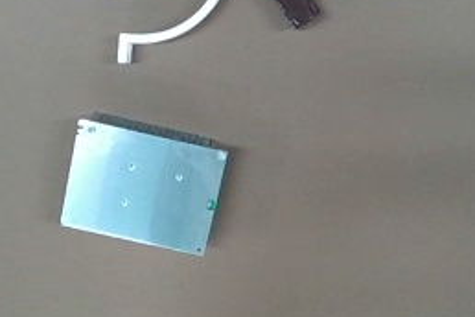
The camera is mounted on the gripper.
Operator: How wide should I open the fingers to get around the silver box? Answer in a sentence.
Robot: The physical width of the silver box comes out to 5.1 inches.
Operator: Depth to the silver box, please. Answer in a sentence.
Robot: The z-distance from the camera to the silver box is 24.4 inches.
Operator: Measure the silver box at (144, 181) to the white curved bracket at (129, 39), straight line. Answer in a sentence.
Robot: The straight-line distance between the silver box at (144, 181) and the white curved bracket at (129, 39) is 4.8 inches.
